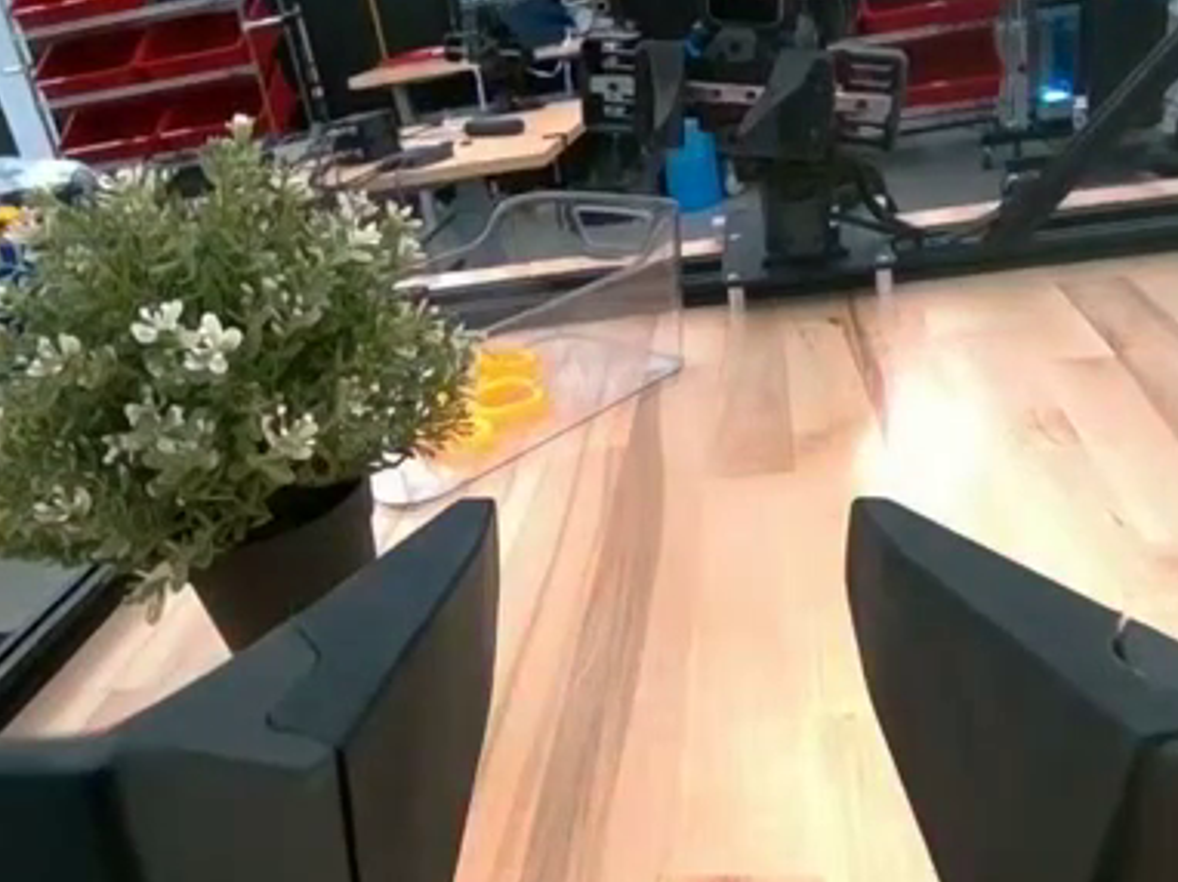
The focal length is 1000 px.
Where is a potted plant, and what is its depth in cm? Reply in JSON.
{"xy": [214, 368], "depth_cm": 31.1}
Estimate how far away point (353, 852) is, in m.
0.061
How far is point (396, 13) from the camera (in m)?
4.360
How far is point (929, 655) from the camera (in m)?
0.085
